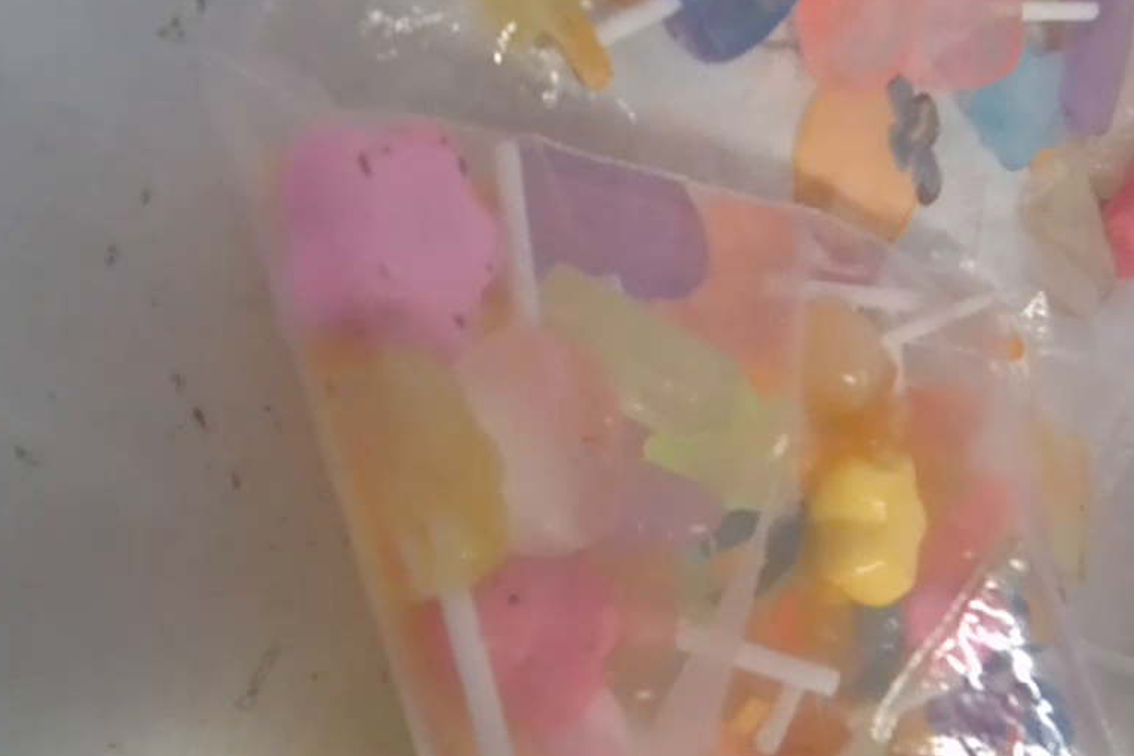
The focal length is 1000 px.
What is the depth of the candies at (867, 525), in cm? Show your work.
Real size ~ 2.1 cm
Opposite edges: (867, 452), (867, 606)
Size in the image = 606 - 452 = 154 px
Distance = focal length * real size / size in the image = 1000 * 2.1 / 154 = 13.6 cm
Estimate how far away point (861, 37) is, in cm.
14.1
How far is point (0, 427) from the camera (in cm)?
9.7
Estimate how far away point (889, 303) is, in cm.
15.5
